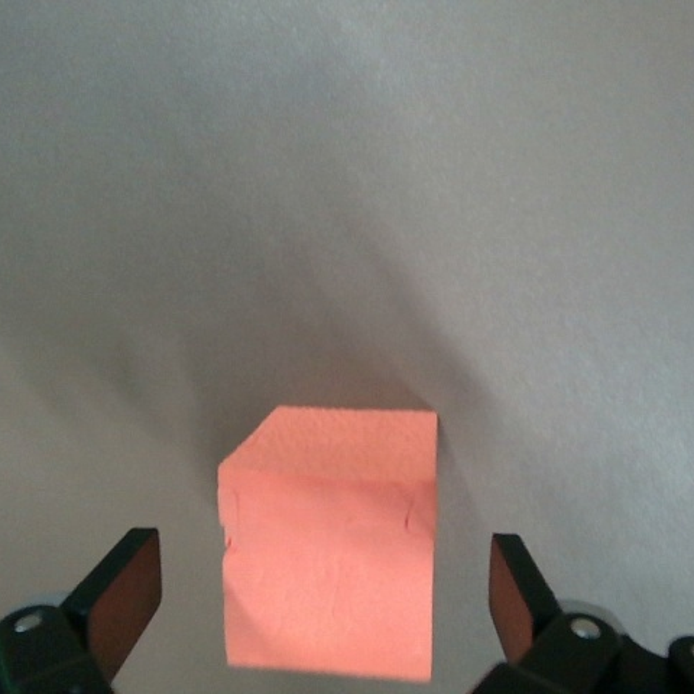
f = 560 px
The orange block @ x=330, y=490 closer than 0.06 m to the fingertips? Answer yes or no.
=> yes
